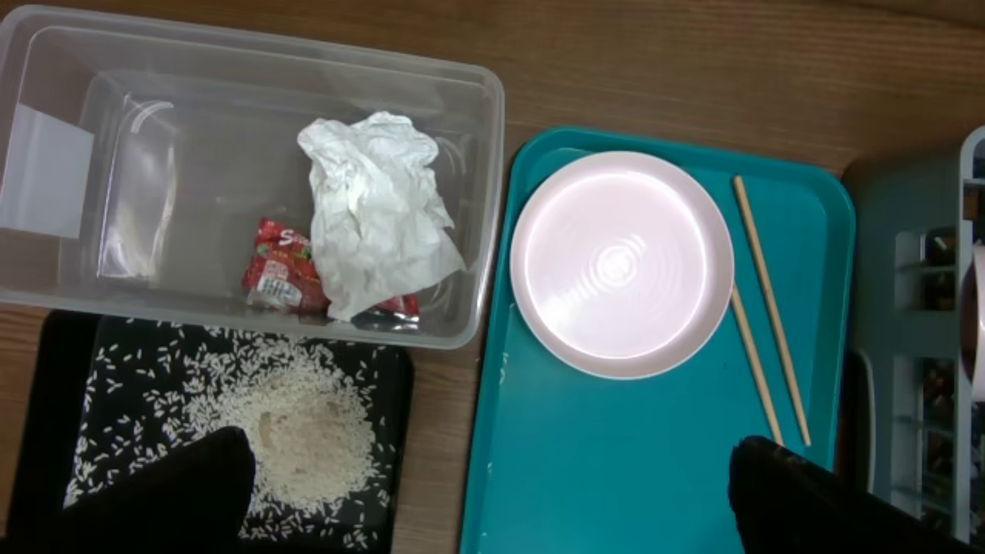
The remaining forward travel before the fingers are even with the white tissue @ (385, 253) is 27 centimetres.
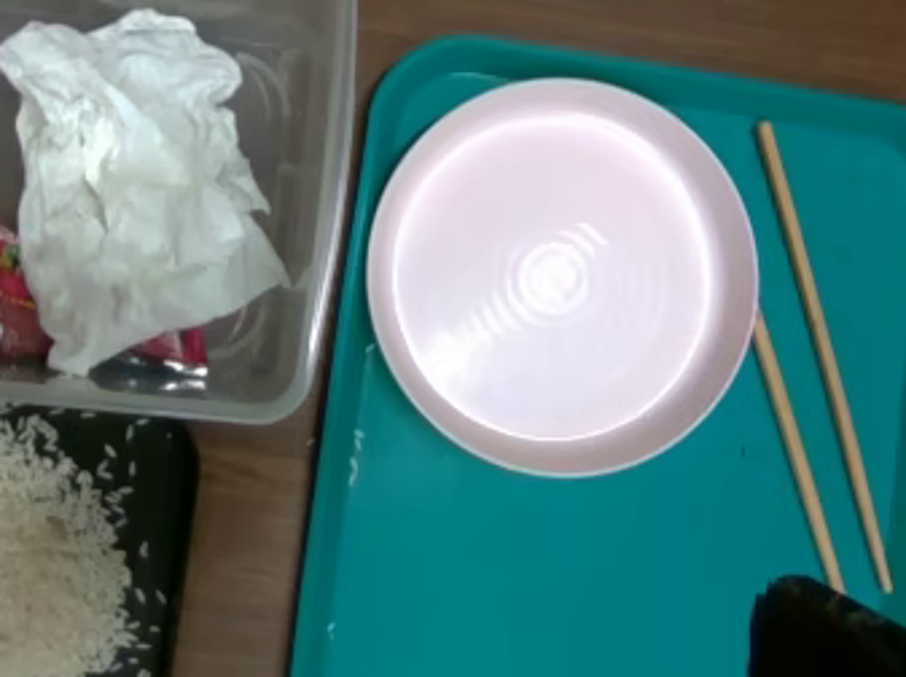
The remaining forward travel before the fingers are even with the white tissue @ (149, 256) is 27 centimetres.
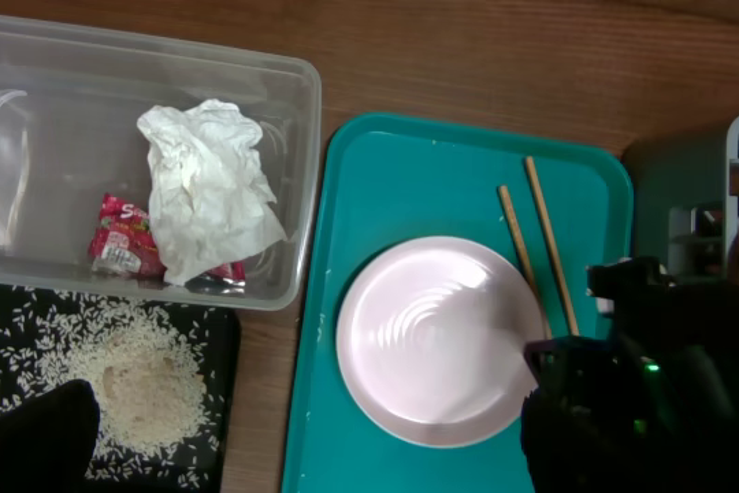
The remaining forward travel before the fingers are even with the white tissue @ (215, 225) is 27 centimetres.
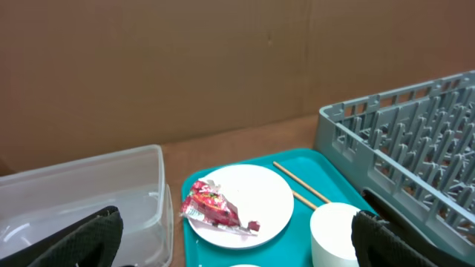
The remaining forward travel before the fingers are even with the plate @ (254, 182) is 31 centimetres.
